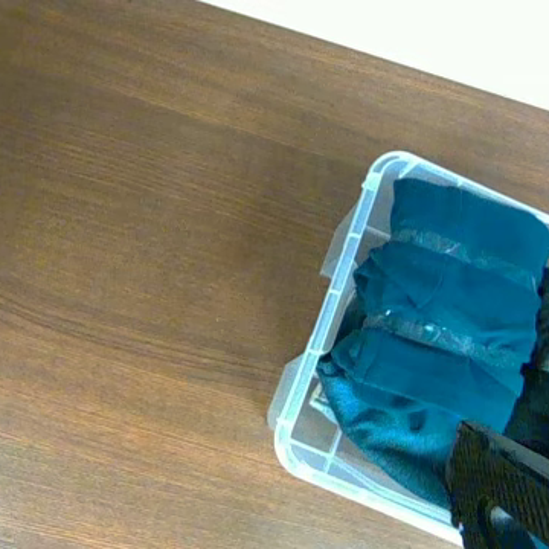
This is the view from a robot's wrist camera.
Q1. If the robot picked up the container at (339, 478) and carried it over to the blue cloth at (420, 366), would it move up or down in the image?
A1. up

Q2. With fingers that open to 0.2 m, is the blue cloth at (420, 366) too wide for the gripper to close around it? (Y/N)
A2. N

